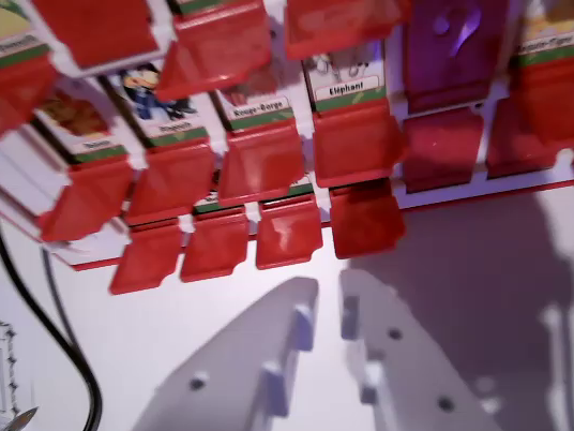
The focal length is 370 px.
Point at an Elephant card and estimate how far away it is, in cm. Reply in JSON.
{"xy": [346, 86], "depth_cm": 12.3}
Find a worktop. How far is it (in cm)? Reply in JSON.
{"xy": [468, 355], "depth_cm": 17.6}
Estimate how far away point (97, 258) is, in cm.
18.4
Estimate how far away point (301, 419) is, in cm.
19.7
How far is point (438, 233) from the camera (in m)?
0.17
